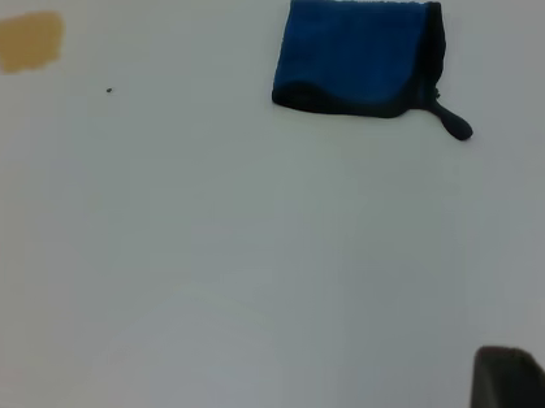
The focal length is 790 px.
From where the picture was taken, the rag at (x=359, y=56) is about 60.4 centimetres away.
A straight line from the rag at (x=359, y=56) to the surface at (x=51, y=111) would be 23.5 centimetres long.
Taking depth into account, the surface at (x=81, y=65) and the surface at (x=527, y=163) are 33.9 centimetres apart.
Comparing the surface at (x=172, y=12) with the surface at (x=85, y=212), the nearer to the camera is the surface at (x=85, y=212).
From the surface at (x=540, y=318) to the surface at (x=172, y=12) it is 36.2 centimetres.
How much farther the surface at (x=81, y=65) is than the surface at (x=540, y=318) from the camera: 10.2 centimetres.
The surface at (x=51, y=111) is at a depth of 58.5 centimetres.
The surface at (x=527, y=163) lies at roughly 56.5 centimetres from the camera.
